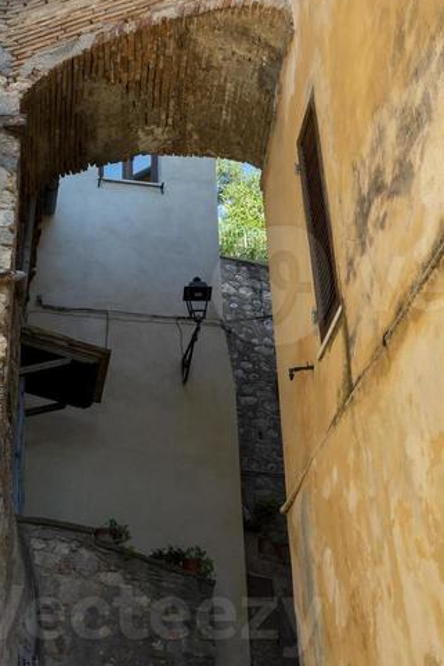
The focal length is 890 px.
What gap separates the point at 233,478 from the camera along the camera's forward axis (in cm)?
1179

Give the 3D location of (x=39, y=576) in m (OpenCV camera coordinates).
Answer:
(-1.78, 2.36, 8.62)

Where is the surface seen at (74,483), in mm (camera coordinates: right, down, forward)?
(-1824, 1851, 10894)

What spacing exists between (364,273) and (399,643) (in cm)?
181

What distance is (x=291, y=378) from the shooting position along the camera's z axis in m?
6.76

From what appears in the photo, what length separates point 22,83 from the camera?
7.20 metres

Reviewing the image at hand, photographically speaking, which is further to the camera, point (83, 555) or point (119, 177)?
point (119, 177)

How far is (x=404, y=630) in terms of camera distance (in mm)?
4109

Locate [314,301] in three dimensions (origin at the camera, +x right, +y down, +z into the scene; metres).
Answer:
(0.62, -0.22, 6.13)

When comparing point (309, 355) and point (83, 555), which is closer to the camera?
point (309, 355)

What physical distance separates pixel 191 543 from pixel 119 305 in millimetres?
3446

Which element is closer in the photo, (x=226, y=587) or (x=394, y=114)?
(x=394, y=114)

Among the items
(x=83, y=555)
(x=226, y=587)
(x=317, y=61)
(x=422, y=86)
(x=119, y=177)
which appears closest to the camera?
(x=422, y=86)

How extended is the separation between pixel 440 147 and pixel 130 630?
22.8ft

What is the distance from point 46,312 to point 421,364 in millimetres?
8813

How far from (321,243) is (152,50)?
2679 mm

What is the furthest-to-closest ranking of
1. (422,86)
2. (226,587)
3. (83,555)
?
(226,587)
(83,555)
(422,86)

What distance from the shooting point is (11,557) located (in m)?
6.99

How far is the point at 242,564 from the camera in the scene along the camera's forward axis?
11.3 m

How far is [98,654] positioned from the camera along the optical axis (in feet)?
28.8

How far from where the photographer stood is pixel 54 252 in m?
12.5

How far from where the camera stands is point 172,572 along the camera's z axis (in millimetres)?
9948

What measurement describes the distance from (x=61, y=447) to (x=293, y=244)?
538 cm
